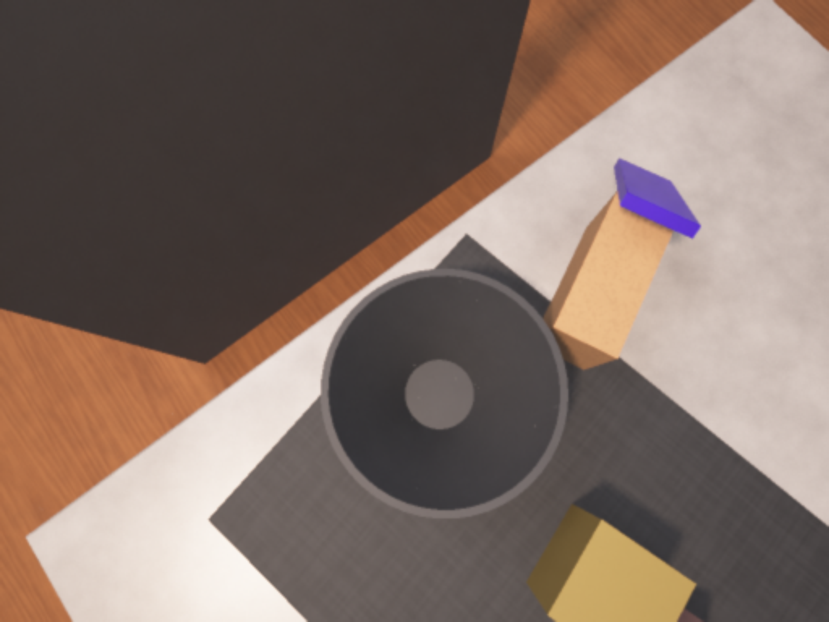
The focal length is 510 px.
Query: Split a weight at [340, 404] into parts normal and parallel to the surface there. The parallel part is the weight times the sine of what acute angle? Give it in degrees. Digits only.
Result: 62
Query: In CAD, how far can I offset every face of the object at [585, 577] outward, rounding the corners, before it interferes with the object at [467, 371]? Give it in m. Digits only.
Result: 0.049
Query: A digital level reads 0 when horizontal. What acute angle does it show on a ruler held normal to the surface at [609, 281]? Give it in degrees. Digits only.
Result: 90
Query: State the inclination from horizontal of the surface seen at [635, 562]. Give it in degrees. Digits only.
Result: 0
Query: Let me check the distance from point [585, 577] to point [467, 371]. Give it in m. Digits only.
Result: 0.147
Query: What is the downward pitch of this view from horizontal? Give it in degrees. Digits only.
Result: 78
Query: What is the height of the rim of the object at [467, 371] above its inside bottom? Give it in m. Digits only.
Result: 0.072
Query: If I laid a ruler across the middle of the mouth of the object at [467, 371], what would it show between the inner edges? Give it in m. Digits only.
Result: 0.137
